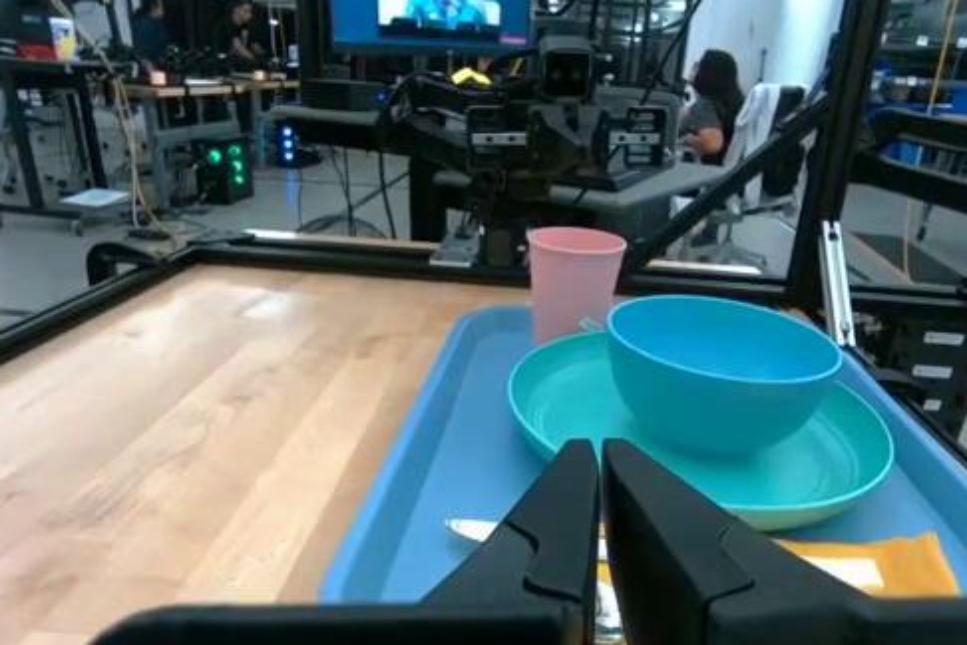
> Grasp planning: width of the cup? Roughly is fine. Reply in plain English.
Edge to edge, the cup spans 0.07 m.
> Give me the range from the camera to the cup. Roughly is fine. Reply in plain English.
The distance from the camera to the cup is 0.52 m.
